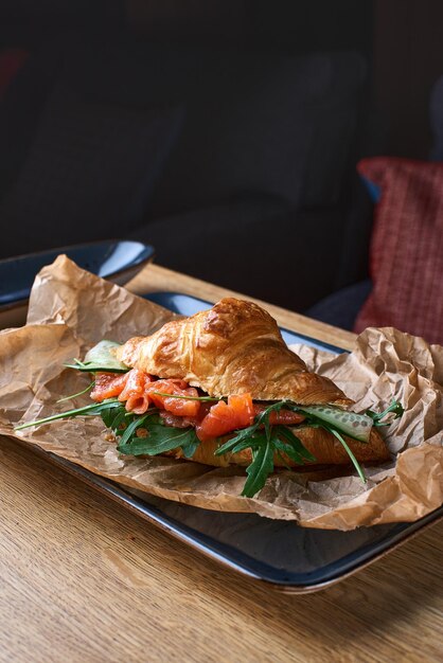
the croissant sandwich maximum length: 17.2 cm
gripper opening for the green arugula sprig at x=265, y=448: 3.4 cm
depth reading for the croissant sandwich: 72.4 cm
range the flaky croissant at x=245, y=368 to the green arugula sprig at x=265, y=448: 6.3 cm
